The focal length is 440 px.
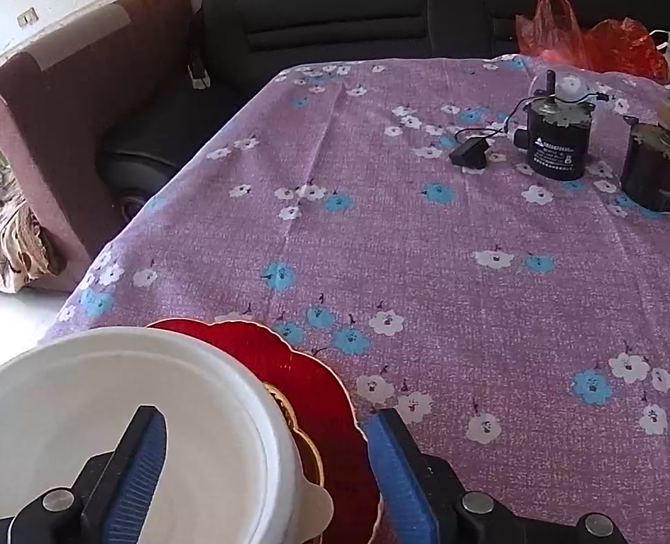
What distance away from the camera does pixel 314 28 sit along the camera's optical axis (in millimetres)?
1293

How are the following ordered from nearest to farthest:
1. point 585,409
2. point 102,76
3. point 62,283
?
point 585,409, point 102,76, point 62,283

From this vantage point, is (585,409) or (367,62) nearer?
(585,409)

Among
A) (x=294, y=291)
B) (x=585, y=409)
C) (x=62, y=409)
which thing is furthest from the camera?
(x=294, y=291)

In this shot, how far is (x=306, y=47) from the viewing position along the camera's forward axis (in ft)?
4.347

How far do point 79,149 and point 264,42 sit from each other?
719 millimetres

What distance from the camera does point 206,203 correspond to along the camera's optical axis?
0.387m

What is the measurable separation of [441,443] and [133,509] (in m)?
0.166

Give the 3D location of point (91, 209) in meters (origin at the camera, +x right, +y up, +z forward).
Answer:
(-0.771, 0.214, 1.237)

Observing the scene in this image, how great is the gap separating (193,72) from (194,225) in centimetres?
131.5

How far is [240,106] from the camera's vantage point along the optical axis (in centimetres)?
141.7

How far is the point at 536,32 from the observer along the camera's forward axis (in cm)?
87.6

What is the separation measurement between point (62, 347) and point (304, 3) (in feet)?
4.728

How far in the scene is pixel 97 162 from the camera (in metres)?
1.210

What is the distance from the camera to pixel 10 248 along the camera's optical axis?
1294 millimetres

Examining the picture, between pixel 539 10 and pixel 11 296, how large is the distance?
227.7 cm

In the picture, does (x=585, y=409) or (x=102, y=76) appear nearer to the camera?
(x=585, y=409)

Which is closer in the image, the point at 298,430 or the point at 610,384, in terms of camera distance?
the point at 298,430

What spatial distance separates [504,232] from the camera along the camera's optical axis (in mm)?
307

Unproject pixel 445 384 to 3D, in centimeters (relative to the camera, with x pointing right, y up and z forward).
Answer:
(6.2, -6.1, 23.0)

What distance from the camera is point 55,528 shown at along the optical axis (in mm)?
55

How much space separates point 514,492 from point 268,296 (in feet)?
0.651

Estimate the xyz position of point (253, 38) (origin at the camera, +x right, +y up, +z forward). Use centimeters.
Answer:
(-25.7, 82.7, 136.1)
